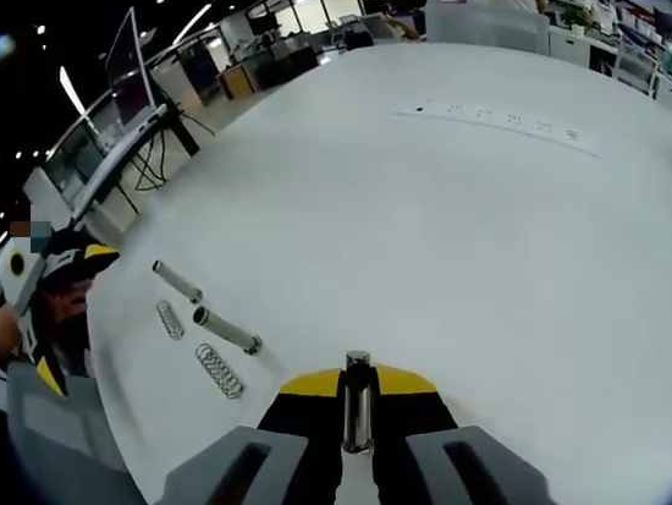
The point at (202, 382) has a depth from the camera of 16.9 centimetres.
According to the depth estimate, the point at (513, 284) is 13.9 centimetres from the camera.
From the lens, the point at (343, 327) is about 16.3 centimetres away.
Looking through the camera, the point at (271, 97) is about 61.5 centimetres away.
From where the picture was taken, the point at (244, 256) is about 23.8 centimetres away.
